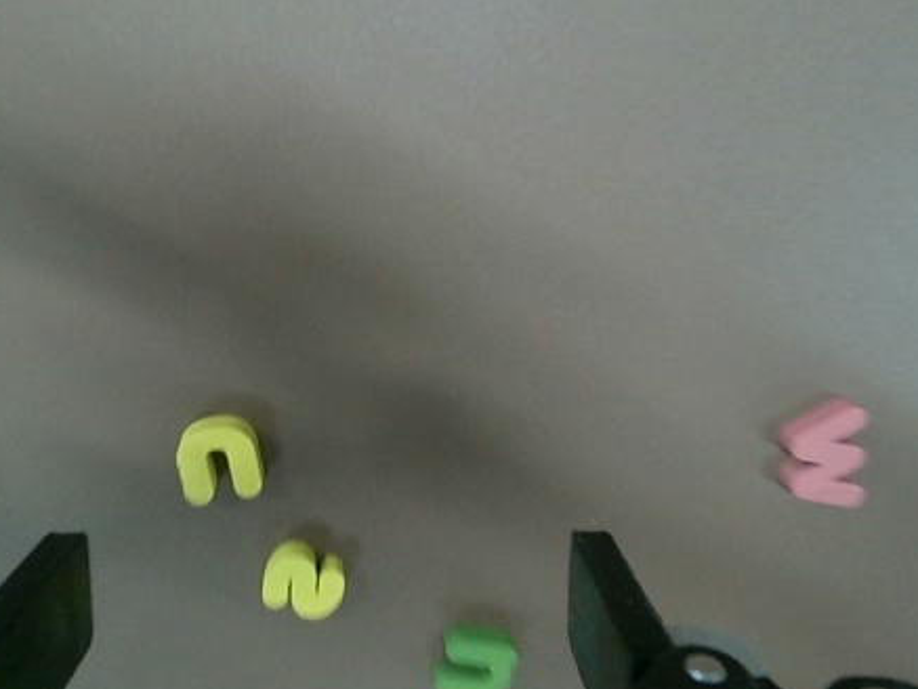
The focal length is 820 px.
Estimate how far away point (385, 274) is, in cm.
23.2
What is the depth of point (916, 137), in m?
0.236
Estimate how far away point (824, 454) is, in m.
0.253
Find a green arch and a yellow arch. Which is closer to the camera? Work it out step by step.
Green arch: pixel (477, 658), depth ≈ 26.4 cm
Yellow arch: pixel (221, 431), depth ≈ 23.6 cm
Depths: 23.6 < 26.4
Closer to the camera: yellow arch
